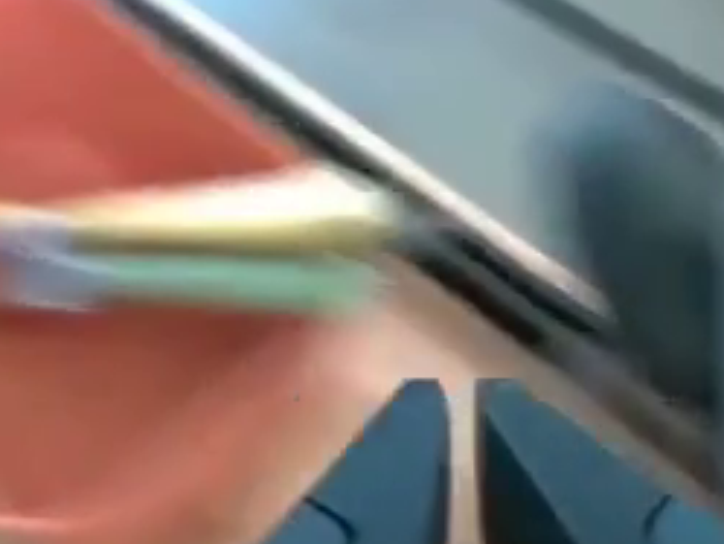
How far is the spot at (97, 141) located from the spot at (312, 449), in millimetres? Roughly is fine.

148

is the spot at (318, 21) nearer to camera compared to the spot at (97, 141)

Nope

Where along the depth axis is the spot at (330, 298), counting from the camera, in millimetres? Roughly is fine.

285

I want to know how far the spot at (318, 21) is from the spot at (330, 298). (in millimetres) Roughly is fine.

1491

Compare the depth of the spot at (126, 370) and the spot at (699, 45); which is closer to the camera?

spot at (126, 370)

